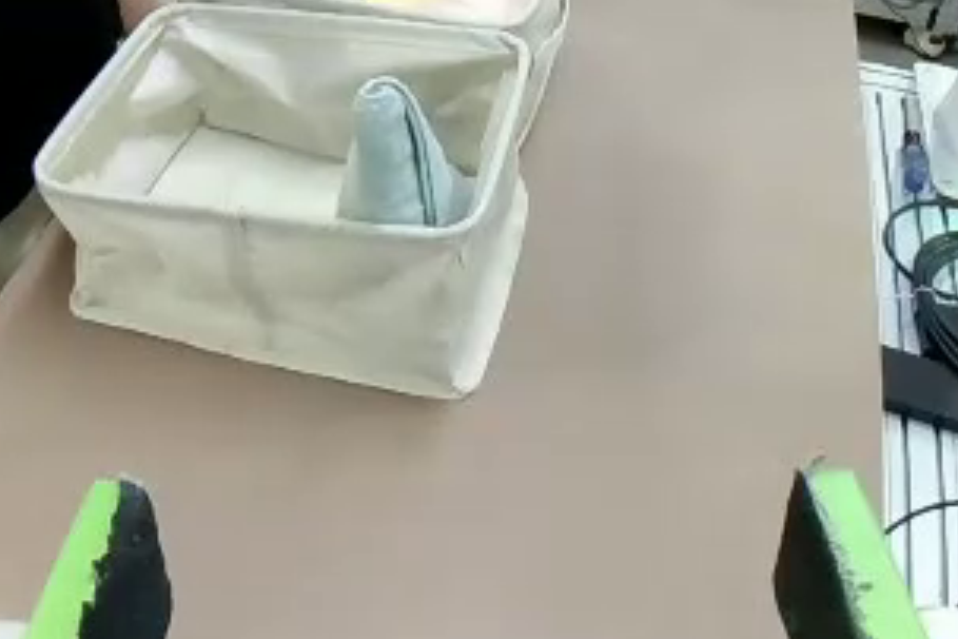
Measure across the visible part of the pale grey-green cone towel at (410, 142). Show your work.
Real size ≈ 7.4 cm
Opposite edges: (404, 222), (414, 93)
Apparent size = √((414 - 404)² + (222 - 93)²) = 129 px
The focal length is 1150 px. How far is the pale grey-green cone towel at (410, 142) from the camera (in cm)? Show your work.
Depth = focal length · real size / apparent size = 1150 · 7.4 / 129 = 66.0 cm
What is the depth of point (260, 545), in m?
0.615
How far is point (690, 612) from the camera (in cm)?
59.4
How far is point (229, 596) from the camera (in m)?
0.589
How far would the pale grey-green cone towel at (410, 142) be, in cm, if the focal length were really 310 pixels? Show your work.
Depth = focal length · real size / apparent size = 310 · 7.4 / 129 = 17.8 cm
